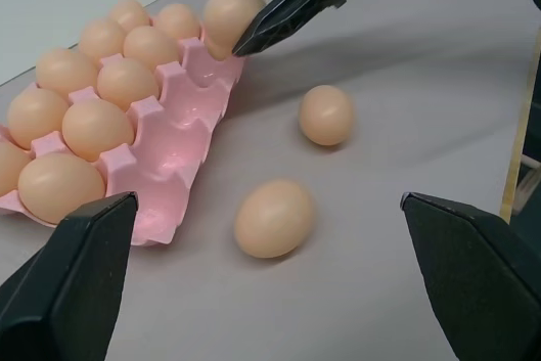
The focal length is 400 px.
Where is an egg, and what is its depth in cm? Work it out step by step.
Position in the image: (276, 215)
Edges: (243, 250), (305, 189)
Span in the image = √((305 - 243)² + (250 - 189)²) = 87 px
True span ≈ 4.5 cm
Depth = focal length · true span / span in the image = 400 · 4.5 / 87 = 20.7 cm
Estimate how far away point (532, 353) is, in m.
0.06
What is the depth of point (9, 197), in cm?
20.3
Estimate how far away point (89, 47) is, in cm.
29.1
